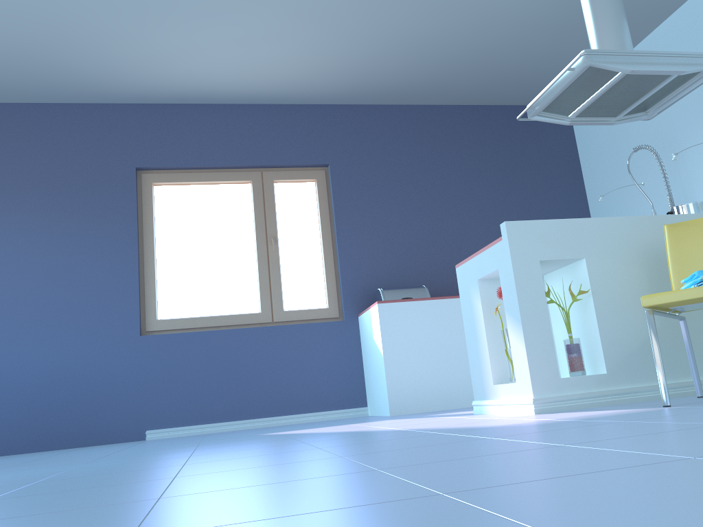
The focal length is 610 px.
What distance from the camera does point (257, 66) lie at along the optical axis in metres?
4.33

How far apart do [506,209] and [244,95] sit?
91.7 inches

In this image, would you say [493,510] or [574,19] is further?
[574,19]

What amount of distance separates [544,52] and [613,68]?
1.74 m

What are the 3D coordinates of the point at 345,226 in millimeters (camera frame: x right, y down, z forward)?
(-46, -294, 4776)

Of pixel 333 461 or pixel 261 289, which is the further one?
pixel 261 289

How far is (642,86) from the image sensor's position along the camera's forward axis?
10.4 feet

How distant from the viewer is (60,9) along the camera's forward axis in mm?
3531

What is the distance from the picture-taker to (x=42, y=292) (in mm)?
4213

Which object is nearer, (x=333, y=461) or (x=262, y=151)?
(x=333, y=461)

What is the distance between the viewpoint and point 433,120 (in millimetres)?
5158

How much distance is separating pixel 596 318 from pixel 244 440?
163cm

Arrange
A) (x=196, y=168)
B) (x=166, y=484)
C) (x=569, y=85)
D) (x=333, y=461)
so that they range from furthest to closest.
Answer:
(x=196, y=168), (x=569, y=85), (x=333, y=461), (x=166, y=484)

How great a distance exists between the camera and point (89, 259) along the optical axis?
4327 mm

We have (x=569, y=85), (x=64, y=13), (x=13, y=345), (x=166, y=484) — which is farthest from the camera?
(x=13, y=345)

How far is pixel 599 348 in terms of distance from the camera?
8.38ft

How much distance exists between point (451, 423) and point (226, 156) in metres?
3.07

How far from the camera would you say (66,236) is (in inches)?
171

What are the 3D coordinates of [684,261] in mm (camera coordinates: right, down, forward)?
(1310, -7, 2392)

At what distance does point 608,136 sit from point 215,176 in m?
3.17

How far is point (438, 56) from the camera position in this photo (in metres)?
4.45

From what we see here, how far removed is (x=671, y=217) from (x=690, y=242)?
1.30 ft

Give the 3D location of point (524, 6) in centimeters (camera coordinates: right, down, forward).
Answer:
(113, -167, 396)
